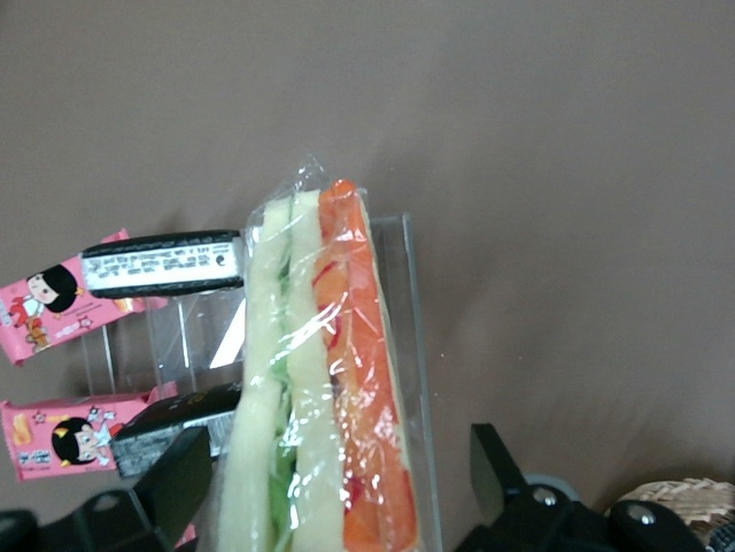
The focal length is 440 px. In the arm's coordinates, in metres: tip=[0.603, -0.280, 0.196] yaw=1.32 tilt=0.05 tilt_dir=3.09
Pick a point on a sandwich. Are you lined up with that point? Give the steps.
Sandwich: at (333, 381)
Where the gripper would land: (344, 428)
Gap right in the picture ≈ -0.002 m
Gap up in the picture ≈ 0.022 m
Picture right, in the arm's axes = (cos(yaw), sin(yaw)) = (cos(1.32), sin(1.32)) = (0.248, 0.969)
Picture up, in the arm's axes = (-sin(yaw), cos(yaw)) = (-0.969, 0.248)
Move = gap right · picture right + gap up · picture up = -0.002 · (0.248, 0.969) + 0.022 · (-0.969, 0.248) = (-0.022, 0.004) m
New position = tip + move = (0.603, -0.280) + (-0.022, 0.004) = (0.581, -0.276) m
Length of the move = √((-0.022)² + 0.004²) = 0.022 m
Lined up (within 0.02 m)? 0.022 ≥ 0.02, so no
